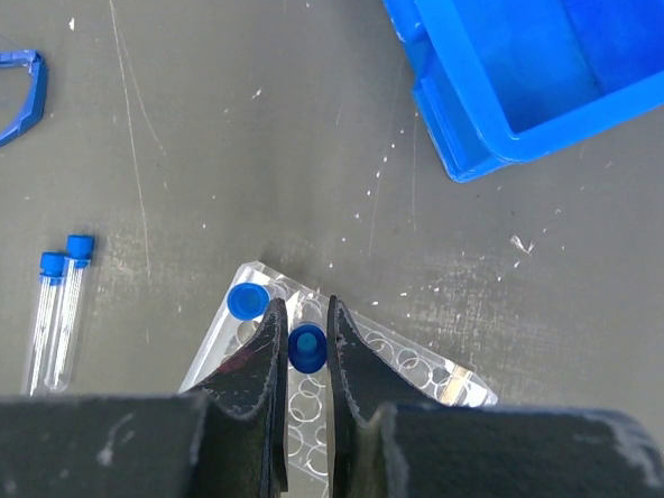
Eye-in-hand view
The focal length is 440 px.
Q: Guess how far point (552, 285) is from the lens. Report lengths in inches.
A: About 9.1 inches.
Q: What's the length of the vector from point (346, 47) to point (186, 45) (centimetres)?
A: About 8.8 centimetres.
